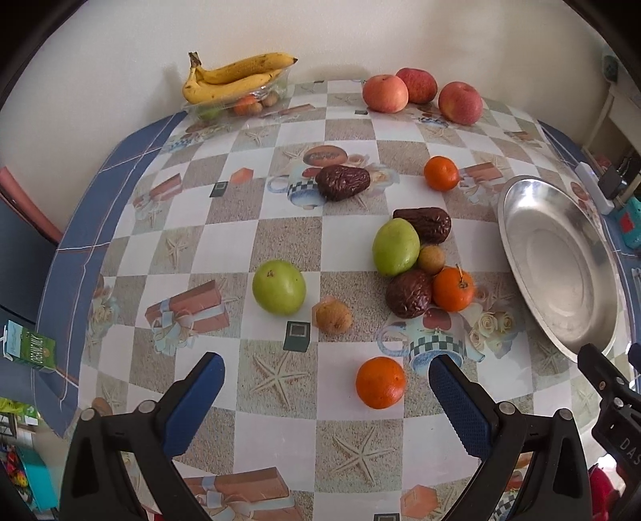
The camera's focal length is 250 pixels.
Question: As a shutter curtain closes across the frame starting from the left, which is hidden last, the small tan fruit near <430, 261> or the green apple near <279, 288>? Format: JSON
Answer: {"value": "the small tan fruit"}

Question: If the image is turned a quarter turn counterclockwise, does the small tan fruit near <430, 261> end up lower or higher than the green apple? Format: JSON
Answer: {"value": "higher"}

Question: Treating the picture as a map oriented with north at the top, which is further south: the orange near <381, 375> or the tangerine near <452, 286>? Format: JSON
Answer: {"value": "the orange"}

